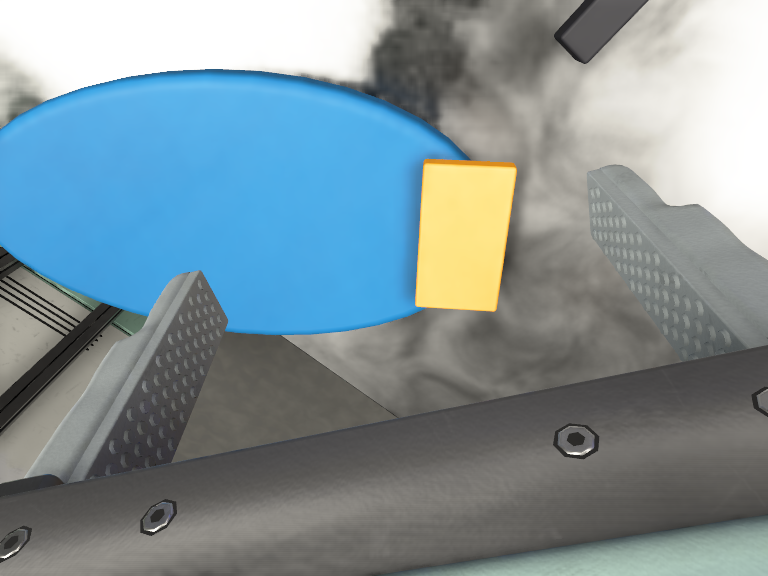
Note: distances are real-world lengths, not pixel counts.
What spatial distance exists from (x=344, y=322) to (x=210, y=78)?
165 mm

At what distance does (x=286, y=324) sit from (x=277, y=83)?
15.2cm

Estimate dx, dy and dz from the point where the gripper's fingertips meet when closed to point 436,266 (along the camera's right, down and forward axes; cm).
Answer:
(2.8, -0.2, 15.7)

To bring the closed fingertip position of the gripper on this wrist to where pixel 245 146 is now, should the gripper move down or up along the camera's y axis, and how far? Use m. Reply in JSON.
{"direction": "up", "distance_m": 0.069}

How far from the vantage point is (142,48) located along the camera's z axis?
300mm

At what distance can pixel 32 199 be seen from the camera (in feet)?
1.06

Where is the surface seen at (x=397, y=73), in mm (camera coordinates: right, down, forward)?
(8, -120, 295)

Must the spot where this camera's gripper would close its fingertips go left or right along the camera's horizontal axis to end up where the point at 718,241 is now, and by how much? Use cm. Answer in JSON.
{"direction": "right", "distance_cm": 6.1}

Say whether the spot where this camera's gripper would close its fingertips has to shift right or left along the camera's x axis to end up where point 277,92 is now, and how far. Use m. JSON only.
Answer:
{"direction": "left", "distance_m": 0.059}

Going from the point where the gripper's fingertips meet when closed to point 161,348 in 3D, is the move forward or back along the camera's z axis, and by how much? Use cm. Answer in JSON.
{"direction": "back", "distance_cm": 2.6}

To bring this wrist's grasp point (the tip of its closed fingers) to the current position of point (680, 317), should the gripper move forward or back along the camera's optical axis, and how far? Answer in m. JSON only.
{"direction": "back", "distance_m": 0.054}

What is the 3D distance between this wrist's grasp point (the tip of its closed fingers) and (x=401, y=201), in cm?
15.7

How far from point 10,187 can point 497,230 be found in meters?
0.29

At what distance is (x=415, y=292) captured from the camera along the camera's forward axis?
33.3 cm

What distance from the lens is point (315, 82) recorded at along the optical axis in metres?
0.29

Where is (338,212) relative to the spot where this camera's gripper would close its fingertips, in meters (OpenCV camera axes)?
(-0.029, -0.034, 0.159)

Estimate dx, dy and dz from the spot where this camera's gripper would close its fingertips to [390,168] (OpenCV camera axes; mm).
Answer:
(1, -57, 143)

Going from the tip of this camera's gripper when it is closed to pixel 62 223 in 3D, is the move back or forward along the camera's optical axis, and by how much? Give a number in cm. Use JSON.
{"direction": "forward", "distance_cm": 17.8}

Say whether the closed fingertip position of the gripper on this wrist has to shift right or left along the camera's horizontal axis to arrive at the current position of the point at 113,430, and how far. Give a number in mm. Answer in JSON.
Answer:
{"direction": "left", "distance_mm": 56}

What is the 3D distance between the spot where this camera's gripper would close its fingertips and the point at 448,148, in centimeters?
15.7
